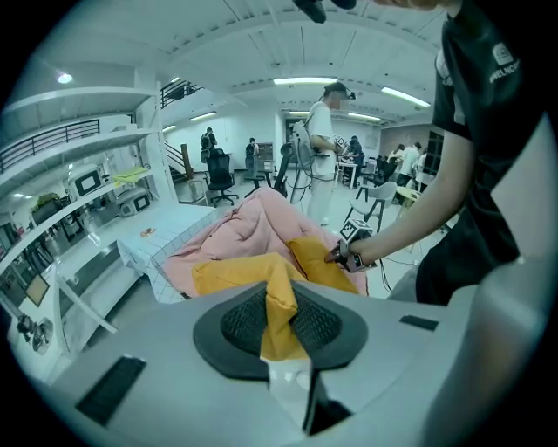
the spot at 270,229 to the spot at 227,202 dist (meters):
2.3
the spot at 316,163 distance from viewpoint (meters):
1.1
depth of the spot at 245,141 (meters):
4.1
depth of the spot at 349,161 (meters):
3.3
